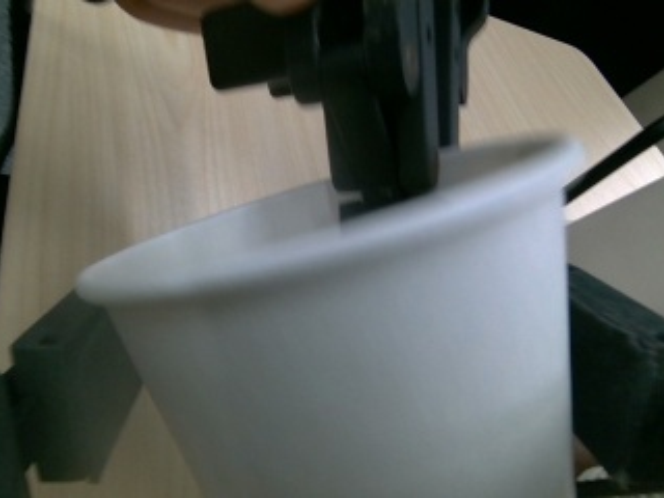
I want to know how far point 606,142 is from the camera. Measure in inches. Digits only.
18.5
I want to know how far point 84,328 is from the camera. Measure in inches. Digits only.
2.6
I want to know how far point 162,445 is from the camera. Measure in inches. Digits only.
5.8
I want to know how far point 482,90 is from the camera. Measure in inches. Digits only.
16.0
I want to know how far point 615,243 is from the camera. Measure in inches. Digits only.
6.8
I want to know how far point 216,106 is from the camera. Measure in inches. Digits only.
9.6
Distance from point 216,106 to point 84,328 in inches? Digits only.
7.9
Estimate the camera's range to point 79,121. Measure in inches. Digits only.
7.8
